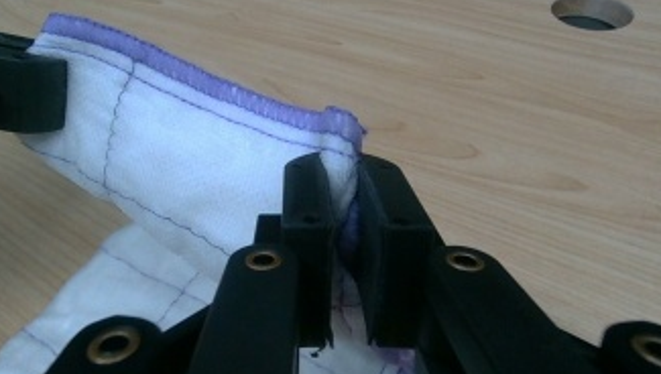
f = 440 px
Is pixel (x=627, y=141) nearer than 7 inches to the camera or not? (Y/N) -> N
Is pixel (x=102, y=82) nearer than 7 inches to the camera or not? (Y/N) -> Y
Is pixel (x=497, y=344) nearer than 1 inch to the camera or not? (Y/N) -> N
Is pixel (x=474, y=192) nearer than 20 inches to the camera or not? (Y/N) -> Y
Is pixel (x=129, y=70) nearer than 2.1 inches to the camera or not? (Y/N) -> N
